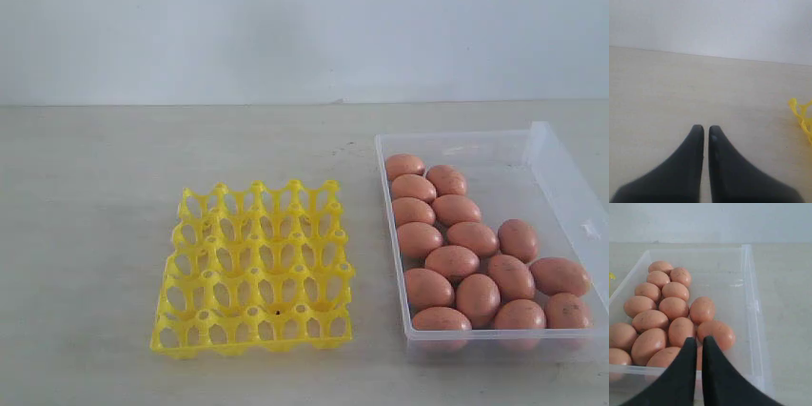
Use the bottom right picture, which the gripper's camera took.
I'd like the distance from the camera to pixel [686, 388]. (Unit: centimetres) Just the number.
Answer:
7.1
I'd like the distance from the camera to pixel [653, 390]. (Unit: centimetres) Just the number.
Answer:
6.9
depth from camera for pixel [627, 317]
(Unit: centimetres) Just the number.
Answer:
38.2
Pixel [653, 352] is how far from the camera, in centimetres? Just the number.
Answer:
28.1
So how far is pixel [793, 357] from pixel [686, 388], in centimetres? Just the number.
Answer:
28.2
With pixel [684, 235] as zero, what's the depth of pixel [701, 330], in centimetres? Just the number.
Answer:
-33.5
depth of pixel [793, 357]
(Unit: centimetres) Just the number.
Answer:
31.8
